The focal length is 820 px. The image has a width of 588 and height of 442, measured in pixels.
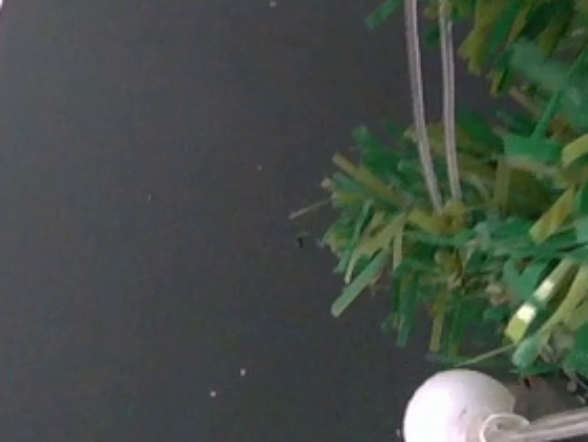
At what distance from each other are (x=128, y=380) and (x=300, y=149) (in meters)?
0.150

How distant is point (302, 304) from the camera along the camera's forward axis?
1.257 ft

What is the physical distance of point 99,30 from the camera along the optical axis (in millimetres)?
480

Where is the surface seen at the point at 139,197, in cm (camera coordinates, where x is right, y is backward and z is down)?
(-8.5, -44.5, -1.3)

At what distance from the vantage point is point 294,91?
0.400 m

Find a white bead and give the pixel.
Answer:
(457, 434)

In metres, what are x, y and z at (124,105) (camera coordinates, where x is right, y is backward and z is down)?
(-0.097, -0.460, -0.066)

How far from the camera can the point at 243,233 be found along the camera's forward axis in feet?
1.330

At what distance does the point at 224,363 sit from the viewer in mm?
401

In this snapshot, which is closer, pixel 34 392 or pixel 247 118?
pixel 247 118

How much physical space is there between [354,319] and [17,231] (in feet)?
0.770

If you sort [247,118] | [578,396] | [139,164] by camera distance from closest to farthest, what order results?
1. [578,396]
2. [247,118]
3. [139,164]

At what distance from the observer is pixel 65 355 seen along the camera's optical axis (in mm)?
458

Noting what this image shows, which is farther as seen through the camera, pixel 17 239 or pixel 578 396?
pixel 17 239

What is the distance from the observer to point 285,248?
39.2cm

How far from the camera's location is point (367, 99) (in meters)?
0.378

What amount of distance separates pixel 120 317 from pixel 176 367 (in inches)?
1.86

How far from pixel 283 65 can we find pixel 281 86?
0.036 feet
